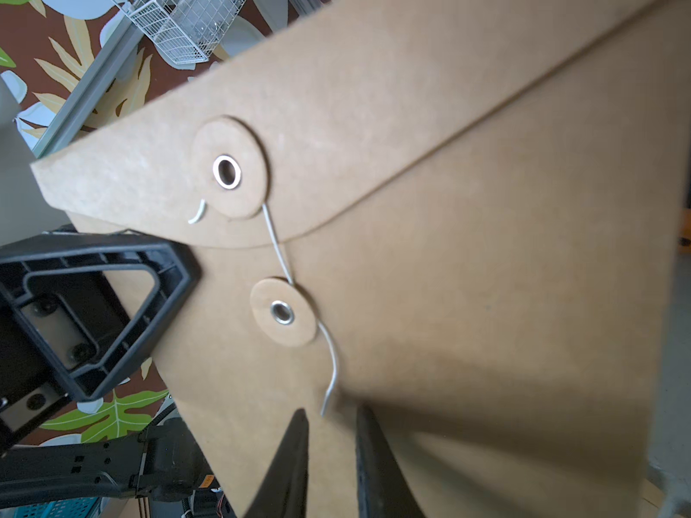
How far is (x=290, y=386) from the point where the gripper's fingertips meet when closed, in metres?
0.02

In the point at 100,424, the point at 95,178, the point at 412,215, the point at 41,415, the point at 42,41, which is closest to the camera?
the point at 412,215

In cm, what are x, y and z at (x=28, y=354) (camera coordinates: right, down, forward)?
(-12.4, 3.5, 10.6)

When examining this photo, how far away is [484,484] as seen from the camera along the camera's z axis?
0.280 feet

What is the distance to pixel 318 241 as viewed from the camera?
74 millimetres

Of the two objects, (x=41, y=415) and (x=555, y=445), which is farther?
(x=41, y=415)

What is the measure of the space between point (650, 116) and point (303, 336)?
0.273ft

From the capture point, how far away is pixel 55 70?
16.70 inches

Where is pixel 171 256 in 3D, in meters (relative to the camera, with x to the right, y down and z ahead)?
(-0.056, -0.001, 0.090)

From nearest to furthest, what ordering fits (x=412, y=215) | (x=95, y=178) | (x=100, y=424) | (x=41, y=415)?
(x=412, y=215)
(x=95, y=178)
(x=41, y=415)
(x=100, y=424)

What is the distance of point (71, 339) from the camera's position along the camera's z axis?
0.11 meters

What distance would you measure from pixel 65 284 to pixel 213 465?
0.367 feet

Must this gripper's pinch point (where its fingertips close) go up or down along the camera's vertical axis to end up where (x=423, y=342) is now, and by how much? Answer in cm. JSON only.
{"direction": "up", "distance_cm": 3.1}

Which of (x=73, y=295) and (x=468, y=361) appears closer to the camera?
(x=468, y=361)

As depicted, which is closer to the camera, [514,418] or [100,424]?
[514,418]

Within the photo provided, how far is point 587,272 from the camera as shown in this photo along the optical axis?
0.06 meters

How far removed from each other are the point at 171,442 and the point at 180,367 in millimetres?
375

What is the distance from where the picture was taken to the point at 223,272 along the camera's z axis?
9.1 centimetres

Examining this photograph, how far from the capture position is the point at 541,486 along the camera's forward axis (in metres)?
0.08

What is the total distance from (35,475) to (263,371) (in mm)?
422

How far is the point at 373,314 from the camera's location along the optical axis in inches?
3.04

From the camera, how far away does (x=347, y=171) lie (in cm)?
6.3

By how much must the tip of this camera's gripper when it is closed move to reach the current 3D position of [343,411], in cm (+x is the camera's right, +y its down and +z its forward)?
(0.4, -0.3, 0.1)

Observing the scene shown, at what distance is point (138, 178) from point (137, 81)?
22.86 inches

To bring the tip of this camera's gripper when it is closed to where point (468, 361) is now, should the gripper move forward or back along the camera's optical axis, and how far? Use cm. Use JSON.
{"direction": "back", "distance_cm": 2.3}

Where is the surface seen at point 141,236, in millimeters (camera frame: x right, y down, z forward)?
(-69, -7, 94)

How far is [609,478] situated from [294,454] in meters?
0.07
